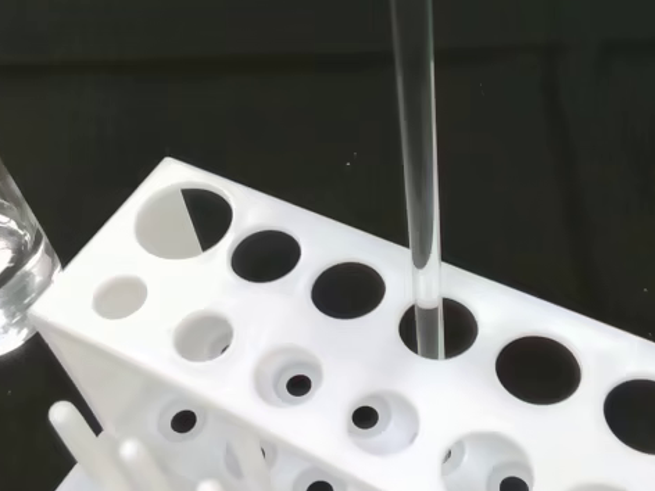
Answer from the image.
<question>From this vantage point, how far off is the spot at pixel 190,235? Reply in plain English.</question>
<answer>It's about 0.285 m away.</answer>
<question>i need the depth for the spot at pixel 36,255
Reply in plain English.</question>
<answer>That's 0.337 m.</answer>
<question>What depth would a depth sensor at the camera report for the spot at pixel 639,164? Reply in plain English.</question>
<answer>It's 0.378 m away.</answer>
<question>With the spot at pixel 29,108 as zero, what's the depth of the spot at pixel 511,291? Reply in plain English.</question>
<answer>That's about -0.197 m.</answer>
